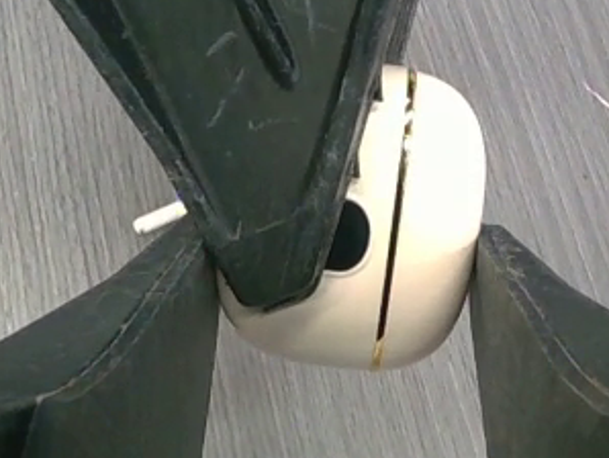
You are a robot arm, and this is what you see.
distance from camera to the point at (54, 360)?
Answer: Depth: 3.4in.
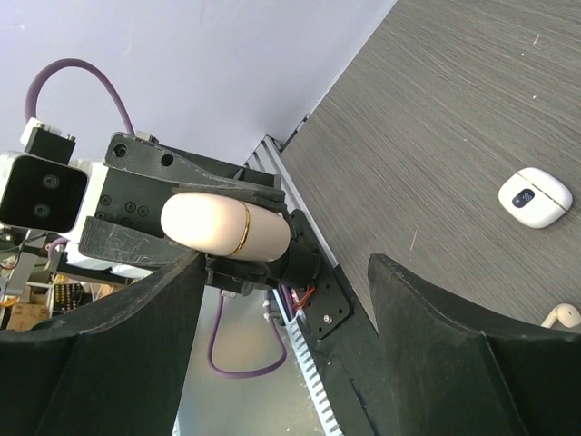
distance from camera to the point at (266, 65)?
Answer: Depth: 24.1in.
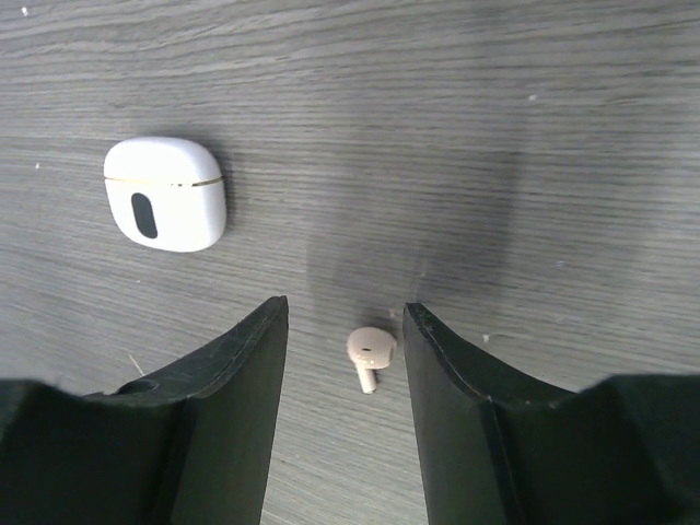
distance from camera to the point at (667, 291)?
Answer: Depth: 4.7in.
